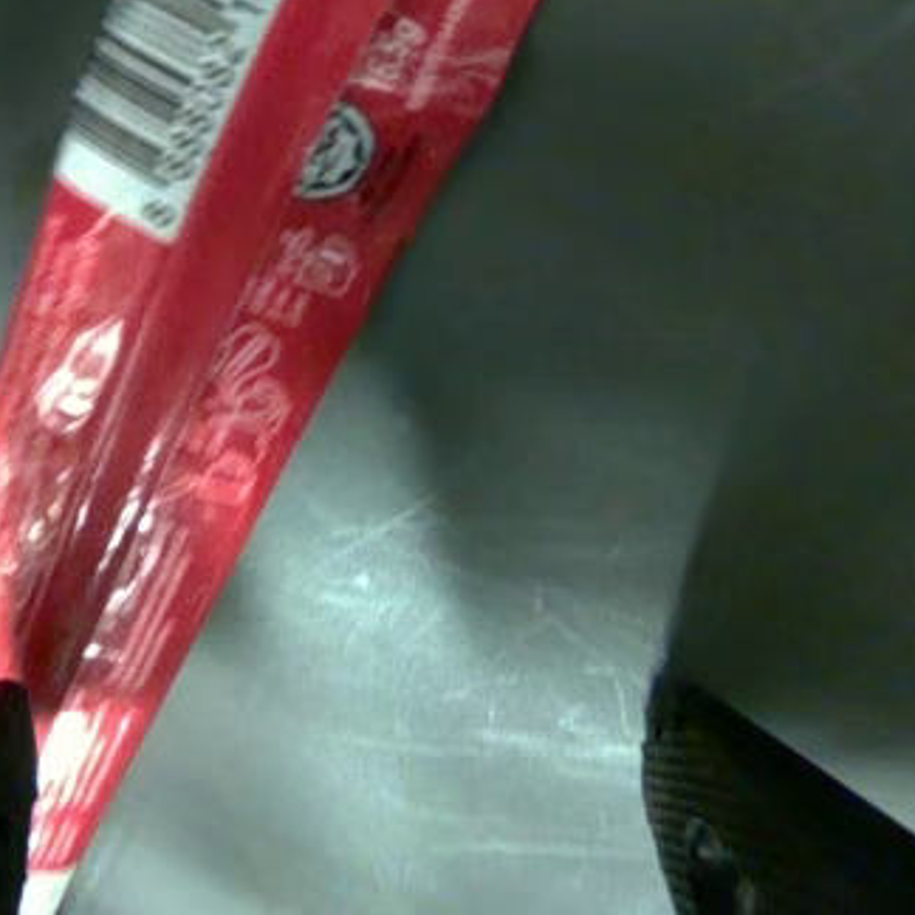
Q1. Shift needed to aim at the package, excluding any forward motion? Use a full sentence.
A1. To face the package head-on, the hand should translate 0 cm left and 7 cm up.

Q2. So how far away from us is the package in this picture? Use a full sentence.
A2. The package lies at roughly 7 cm from the camera.

